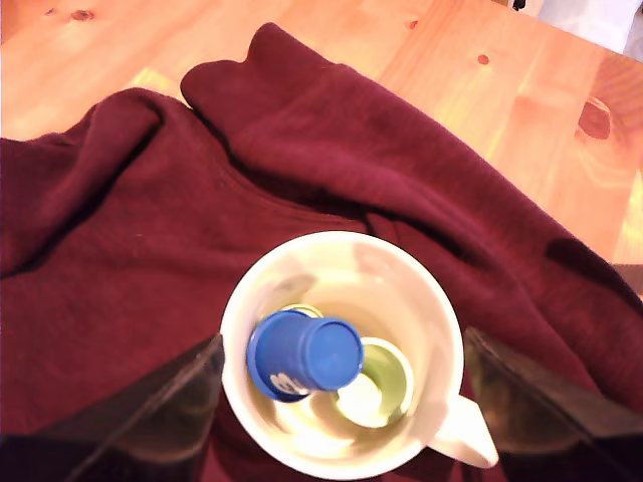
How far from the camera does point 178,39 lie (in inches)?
12.92

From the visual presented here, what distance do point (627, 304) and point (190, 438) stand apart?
0.233 meters

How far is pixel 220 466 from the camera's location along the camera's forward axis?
203 millimetres

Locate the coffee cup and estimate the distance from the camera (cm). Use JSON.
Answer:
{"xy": [433, 331], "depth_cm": 16.2}

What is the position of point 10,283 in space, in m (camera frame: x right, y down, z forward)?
(-0.158, 0.020, 0.230)

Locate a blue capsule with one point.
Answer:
(304, 354)

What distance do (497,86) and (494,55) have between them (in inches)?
1.30

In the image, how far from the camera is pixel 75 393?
210mm

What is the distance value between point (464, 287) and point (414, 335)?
0.242ft

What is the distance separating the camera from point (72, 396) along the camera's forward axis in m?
0.209

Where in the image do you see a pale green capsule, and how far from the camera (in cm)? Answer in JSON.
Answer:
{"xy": [382, 381], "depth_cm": 17.0}

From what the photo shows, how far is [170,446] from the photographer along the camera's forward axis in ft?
0.317

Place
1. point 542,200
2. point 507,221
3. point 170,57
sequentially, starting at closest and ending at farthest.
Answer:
point 507,221, point 542,200, point 170,57

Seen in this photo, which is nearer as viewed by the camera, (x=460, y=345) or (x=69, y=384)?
(x=460, y=345)

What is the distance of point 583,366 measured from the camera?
225 millimetres

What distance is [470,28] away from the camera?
36.1 cm

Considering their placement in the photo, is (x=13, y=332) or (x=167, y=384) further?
(x=13, y=332)

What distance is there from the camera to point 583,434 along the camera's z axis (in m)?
0.075

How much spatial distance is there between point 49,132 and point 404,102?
22.2 centimetres

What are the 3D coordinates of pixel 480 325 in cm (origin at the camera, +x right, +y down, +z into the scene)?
(7.8, 4.1, 22.8)
